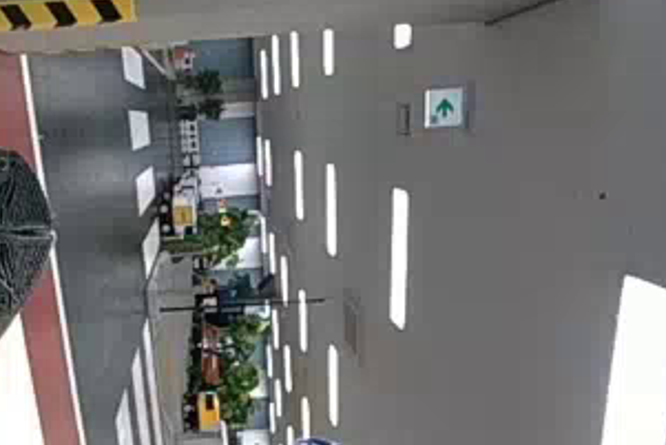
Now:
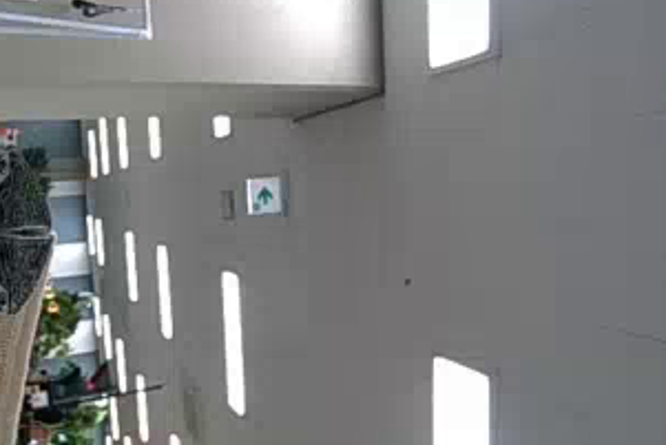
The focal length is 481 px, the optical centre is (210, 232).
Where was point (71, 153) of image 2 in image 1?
[244, 74]
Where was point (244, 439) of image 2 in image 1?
[402, 352]
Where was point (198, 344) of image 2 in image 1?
[362, 261]
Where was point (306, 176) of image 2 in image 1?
[494, 85]
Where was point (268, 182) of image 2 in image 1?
[450, 93]
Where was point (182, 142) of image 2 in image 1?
[357, 56]
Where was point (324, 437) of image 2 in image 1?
[487, 353]
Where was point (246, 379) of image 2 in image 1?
[408, 295]
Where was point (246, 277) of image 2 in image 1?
[416, 196]
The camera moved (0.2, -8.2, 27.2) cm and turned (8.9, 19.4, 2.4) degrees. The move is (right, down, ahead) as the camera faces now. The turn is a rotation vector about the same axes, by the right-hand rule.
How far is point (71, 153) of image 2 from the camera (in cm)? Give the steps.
Same point in image 1: (244, 74)
Lens distortion: small
Without the rotation = (244, 74) rotated by (-8.9, -19.4, -2.4) degrees = (74, 152)
Parallax in x = 74 - 71 = 3 px, too small to triangulate
Depth ≈ 1058.3 cm
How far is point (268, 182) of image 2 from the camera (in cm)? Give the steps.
Same point in image 1: (450, 93)
Lens distortion: small
Without the rotation = (450, 93) rotated by (-8.9, -19.4, -2.4) degrees = (262, 175)
Parallax in y = 175 - 182 = -7 px, too small to triangulate
Depth ≈ 305.9 cm
